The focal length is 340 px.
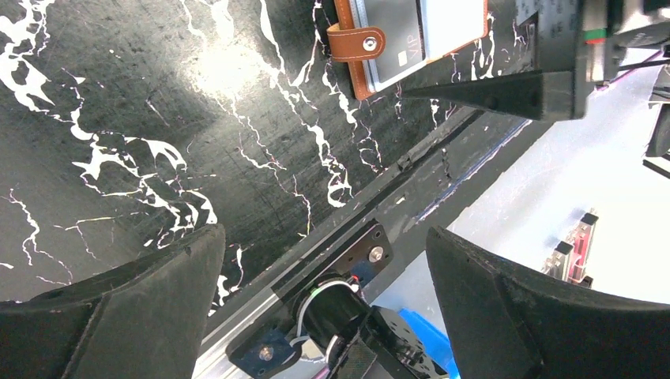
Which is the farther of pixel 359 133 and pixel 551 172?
pixel 551 172

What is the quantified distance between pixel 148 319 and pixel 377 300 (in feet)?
1.22

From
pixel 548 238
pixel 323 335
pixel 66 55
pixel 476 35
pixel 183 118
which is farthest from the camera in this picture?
pixel 548 238

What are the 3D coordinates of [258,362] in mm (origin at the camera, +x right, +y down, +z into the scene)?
(-71, 172, 344)

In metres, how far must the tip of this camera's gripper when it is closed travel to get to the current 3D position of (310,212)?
0.16

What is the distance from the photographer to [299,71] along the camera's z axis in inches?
9.71

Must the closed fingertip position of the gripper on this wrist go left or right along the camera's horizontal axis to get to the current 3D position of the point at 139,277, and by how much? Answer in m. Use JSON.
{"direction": "left", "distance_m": 0.046}

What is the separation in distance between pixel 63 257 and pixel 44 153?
2.59 inches

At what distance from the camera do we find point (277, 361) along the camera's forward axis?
14.02 inches

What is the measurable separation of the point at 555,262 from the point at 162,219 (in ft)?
2.86

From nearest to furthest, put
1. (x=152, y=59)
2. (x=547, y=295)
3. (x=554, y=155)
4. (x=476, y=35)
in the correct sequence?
(x=547, y=295) → (x=152, y=59) → (x=476, y=35) → (x=554, y=155)

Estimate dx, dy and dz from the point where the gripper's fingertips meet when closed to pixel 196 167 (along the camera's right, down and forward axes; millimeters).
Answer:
(-88, -35, 82)

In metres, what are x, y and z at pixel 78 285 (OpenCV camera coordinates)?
(-0.061, 0.023, 0.083)

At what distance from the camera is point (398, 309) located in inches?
18.45

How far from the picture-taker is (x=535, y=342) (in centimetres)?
7.2

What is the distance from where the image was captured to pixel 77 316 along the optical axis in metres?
0.06

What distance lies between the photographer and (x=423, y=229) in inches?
16.67

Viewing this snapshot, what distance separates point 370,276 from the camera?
39.4 cm

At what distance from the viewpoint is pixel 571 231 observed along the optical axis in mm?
805

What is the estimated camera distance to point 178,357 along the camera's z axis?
0.11 metres

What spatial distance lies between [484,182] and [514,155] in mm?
70

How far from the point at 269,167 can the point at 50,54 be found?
0.467ft

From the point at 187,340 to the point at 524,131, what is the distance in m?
0.50

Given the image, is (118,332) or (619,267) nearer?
(118,332)

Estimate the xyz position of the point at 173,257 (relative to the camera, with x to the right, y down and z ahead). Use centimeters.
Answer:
(-4.7, 2.0, 10.3)

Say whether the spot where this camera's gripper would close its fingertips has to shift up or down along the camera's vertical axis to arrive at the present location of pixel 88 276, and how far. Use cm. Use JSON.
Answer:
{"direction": "down", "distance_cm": 3.7}

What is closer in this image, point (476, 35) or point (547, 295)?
point (547, 295)
